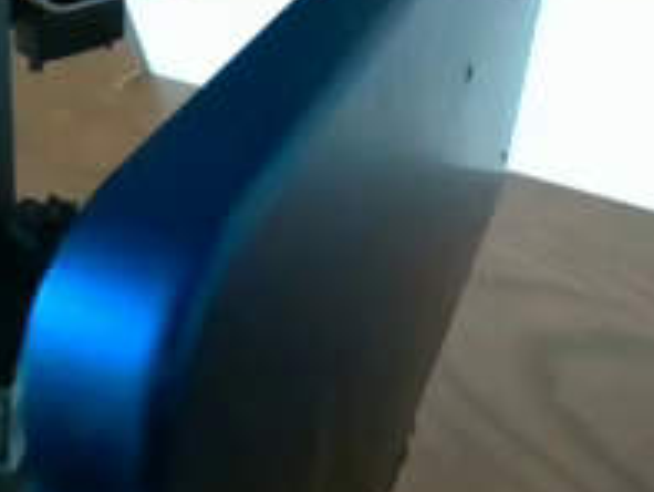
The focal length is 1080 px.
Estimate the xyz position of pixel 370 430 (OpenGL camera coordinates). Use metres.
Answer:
(0.004, -0.019, -0.110)

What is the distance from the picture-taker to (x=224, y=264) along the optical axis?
50 millimetres

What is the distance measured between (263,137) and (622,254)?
433mm

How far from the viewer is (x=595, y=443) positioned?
37.1cm

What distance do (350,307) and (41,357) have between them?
3.9cm

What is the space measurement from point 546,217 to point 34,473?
1.593ft

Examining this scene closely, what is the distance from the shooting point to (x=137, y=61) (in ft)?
3.136

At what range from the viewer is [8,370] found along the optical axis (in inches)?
5.79

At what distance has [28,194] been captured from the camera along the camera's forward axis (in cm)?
77.4

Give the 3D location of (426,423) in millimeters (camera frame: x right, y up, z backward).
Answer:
(36, -66, -405)

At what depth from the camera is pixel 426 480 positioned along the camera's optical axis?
37.9 cm

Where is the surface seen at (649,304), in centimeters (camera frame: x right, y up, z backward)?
(12.4, -2.3, -43.4)

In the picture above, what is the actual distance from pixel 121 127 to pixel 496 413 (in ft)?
1.725

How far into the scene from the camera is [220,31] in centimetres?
80.0

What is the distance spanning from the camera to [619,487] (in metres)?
0.350

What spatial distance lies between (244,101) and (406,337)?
6.2 cm

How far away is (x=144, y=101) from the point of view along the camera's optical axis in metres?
0.894
